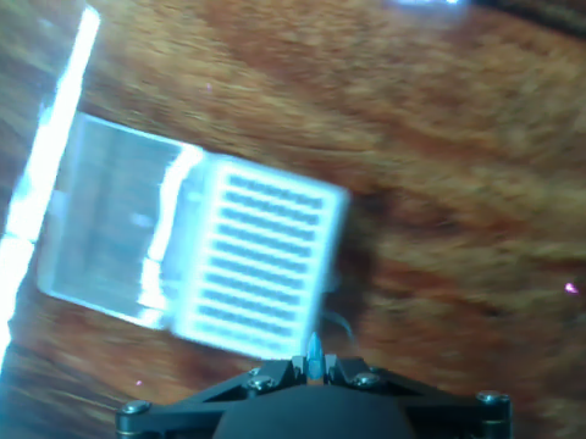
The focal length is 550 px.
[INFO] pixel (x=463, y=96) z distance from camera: 0.39 m
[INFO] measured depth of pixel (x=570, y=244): 0.39 m
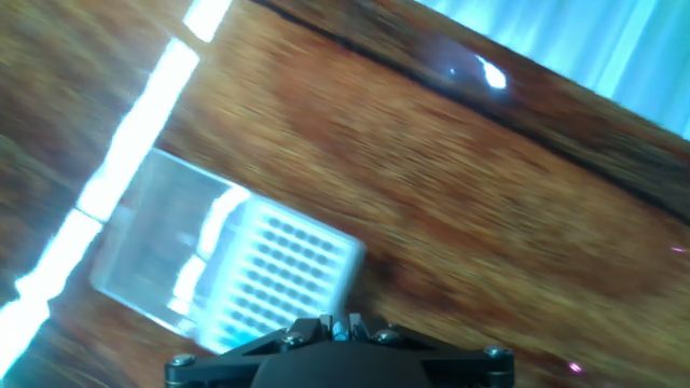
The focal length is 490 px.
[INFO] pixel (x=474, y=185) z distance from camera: 0.41 m
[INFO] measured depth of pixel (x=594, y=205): 0.41 m
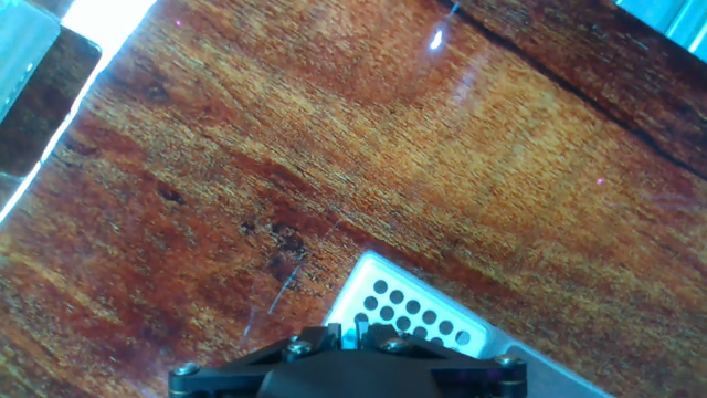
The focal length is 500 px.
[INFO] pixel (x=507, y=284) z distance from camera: 0.33 m
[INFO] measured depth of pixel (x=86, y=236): 0.34 m
